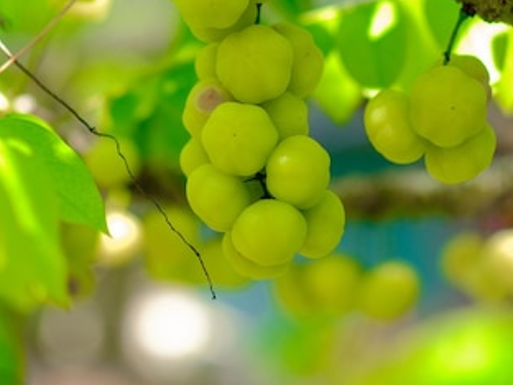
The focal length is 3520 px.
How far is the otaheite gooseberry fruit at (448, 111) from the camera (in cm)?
87.3
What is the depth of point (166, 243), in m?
1.054
